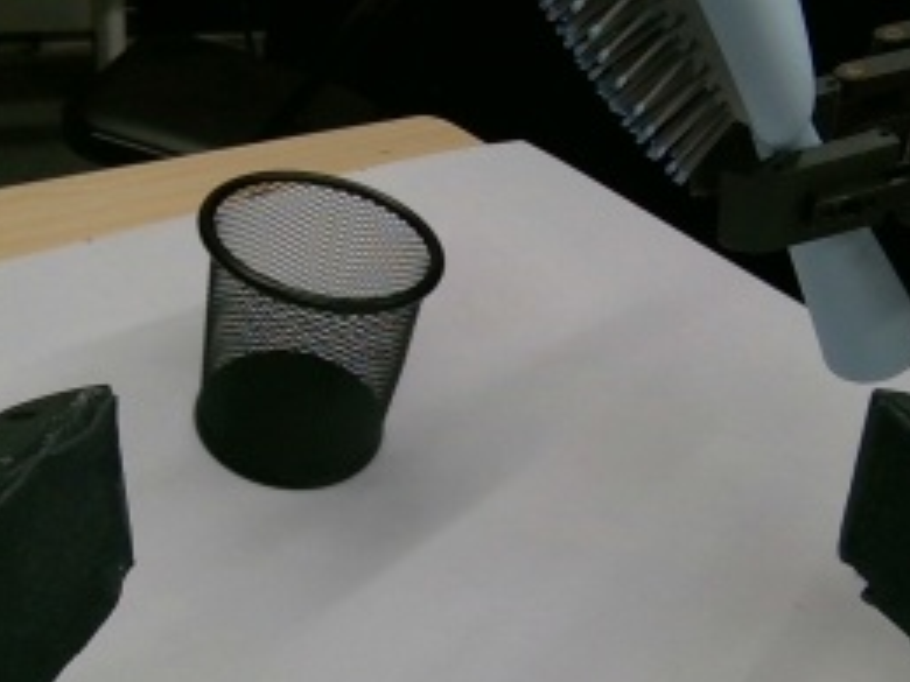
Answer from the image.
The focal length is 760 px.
Operator: Which one is more distant from the lens: the brush or the cup?
[A] the brush
[B] the cup
Robot: [B]
Operator: Does the cup measure wider than 14 cm across?
[A] No
[B] Yes
Robot: [A]
Operator: Whats the length of the cup
[A] 4.4 cm
[B] 12.6 cm
[C] 7.4 cm
Robot: [B]
